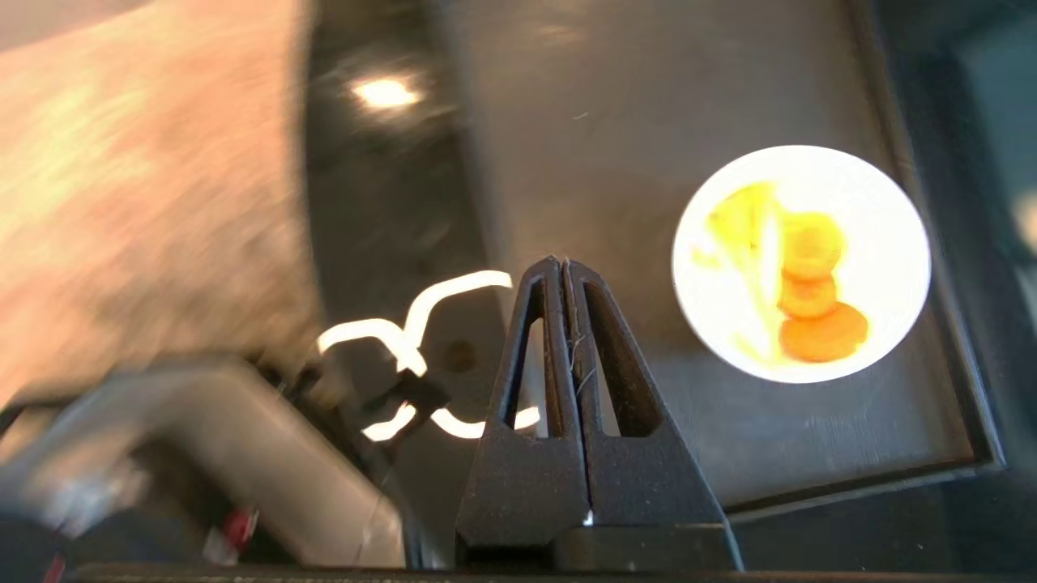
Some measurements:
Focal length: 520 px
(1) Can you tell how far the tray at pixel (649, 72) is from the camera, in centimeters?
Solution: Approximately 31.8 cm.
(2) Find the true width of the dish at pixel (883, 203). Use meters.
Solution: Approximately 0.127 m.
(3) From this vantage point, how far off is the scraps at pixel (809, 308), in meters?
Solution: Approximately 0.287 m.
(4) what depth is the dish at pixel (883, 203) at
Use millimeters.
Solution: Approximately 265 mm.
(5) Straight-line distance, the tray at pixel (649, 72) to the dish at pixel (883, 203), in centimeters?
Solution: Approximately 14.9 cm.
